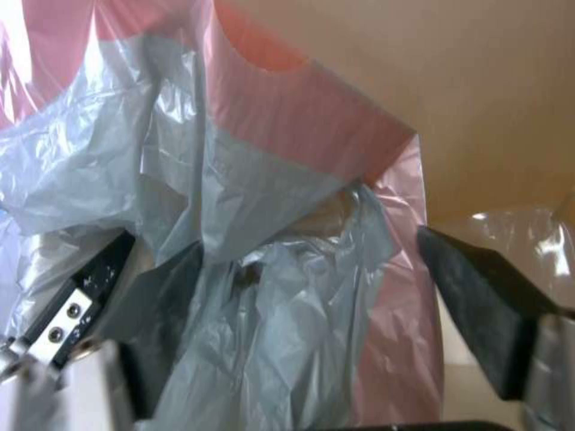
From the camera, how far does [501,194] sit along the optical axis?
0.405m

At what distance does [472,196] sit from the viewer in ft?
1.367

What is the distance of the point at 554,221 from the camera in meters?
0.368

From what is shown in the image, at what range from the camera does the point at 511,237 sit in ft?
1.276

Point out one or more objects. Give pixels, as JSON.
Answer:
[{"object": "garbage bag", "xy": [269, 179]}, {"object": "trash can", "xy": [478, 90]}]

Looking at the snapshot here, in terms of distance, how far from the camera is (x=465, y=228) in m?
0.429

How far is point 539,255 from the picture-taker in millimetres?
363

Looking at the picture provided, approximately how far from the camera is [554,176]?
1.222ft

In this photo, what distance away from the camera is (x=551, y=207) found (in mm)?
377

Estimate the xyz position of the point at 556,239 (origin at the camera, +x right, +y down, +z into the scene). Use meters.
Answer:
(0.333, 0.020, 0.359)
